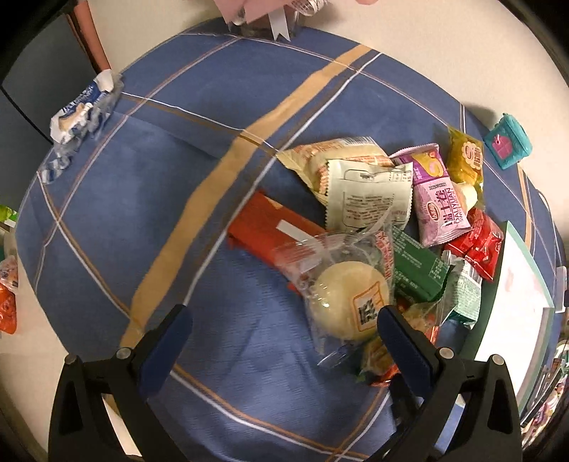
Which has the larger depth value, point [230, 233] or point [282, 142]?
Point [282, 142].
So how far away from us is point [189, 107] in this picture? Roughly is fine.
About 219 mm.
Say the depth of point [259, 304]. Roughly is fine.
About 168 mm.
Please tell me the depth of point [133, 180] as seen from the camera. Roughly is fine.
About 191 mm.
I want to know how far point [286, 170] is from the camera. Roughly is fine.
About 197 mm.
Please verify whether the lens is less than 300 mm from point [352, 192]. (Y/N)
Y.
What is the distance between point [286, 170] and point [282, 142], measured point to point? Roughly is fine.
About 35 mm.
